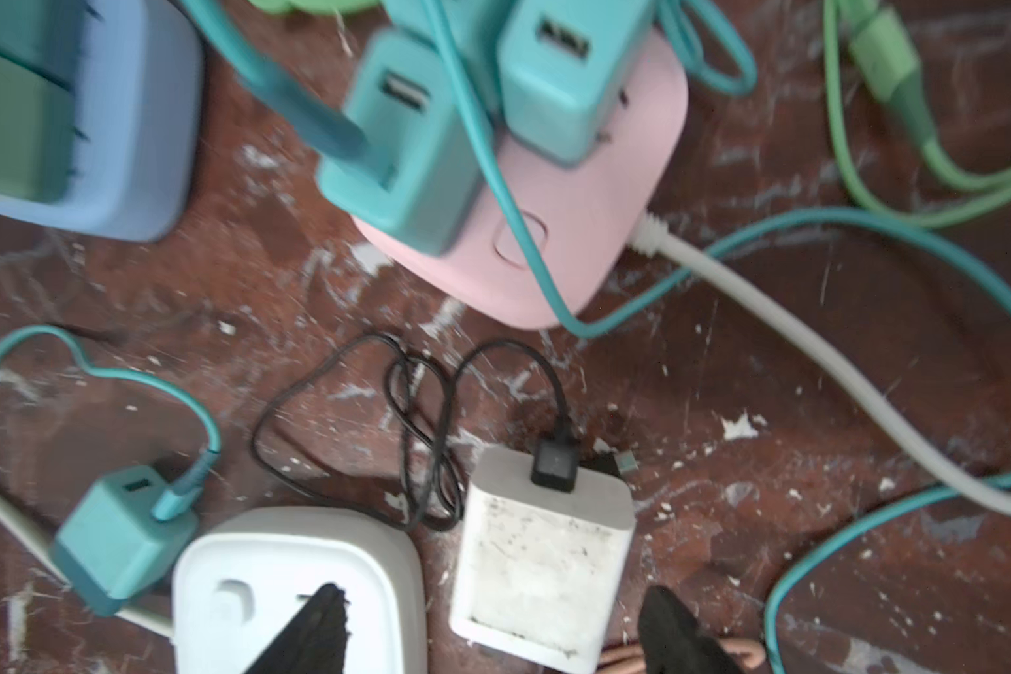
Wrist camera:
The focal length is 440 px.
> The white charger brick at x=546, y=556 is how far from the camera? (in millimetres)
Around 144 mm
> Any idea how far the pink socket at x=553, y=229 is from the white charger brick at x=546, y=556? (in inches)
Around 3.9 in
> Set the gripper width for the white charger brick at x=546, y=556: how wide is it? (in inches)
Around 2.1 in
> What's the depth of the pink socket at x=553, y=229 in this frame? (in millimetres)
Around 143 mm
